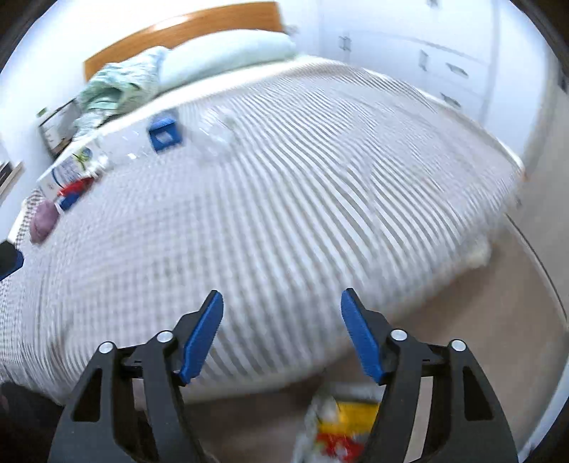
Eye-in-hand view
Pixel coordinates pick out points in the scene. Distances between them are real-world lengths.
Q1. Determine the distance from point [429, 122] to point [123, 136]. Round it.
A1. 82 cm

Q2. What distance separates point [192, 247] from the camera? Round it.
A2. 19 cm

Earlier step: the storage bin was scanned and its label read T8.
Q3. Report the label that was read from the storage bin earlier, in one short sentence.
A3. The storage bin's label read T8.

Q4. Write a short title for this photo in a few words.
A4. Gripper beside a striped bed

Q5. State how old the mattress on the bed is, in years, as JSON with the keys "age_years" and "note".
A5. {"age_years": null, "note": "The age of the mattress can't be told from the photo."}

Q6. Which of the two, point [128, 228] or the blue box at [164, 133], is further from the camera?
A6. The blue box at [164, 133]

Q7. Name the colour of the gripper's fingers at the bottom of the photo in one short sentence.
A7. The gripper's fingers are black.

